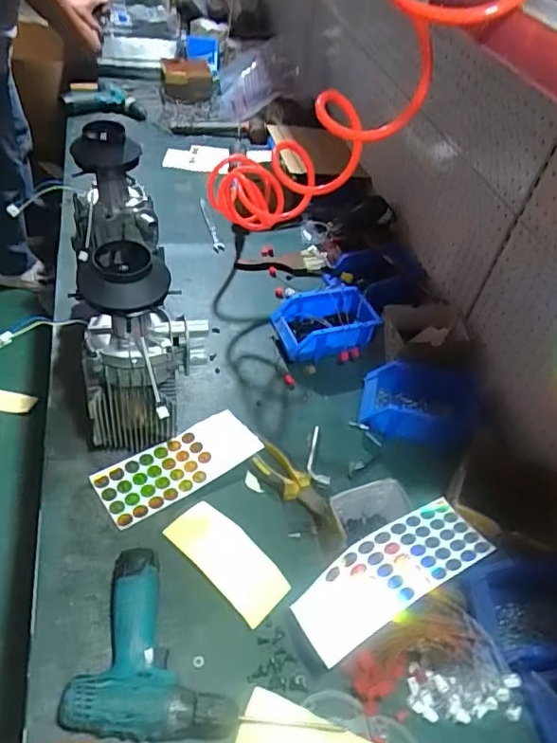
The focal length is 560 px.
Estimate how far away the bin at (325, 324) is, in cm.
107.0
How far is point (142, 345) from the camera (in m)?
0.71
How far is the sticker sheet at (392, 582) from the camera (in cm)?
69.0
